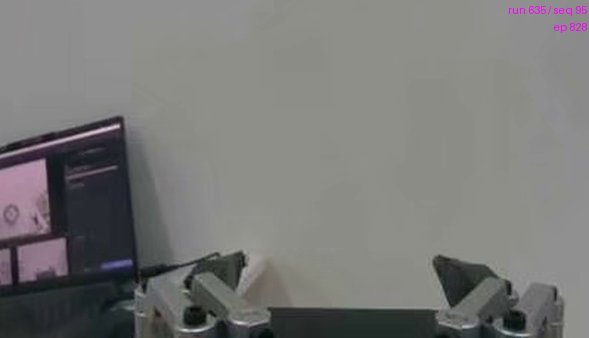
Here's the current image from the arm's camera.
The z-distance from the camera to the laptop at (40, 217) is 81.3 centimeters.
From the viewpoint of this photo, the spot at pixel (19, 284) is 81.8 centimeters away.
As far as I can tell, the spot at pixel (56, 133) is 80.8 centimeters from the camera.
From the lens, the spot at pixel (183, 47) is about 74.5 centimeters away.
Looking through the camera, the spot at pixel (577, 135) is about 60.0 centimeters away.
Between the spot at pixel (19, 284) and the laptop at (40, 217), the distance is 11.2 centimeters.
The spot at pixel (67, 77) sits 81.4 centimeters from the camera.
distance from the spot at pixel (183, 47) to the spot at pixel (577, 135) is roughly 57.1 centimeters
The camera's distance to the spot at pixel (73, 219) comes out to 78.9 centimeters.
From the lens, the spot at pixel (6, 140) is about 86.7 centimeters away.
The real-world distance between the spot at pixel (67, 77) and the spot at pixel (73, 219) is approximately 23.2 centimeters.
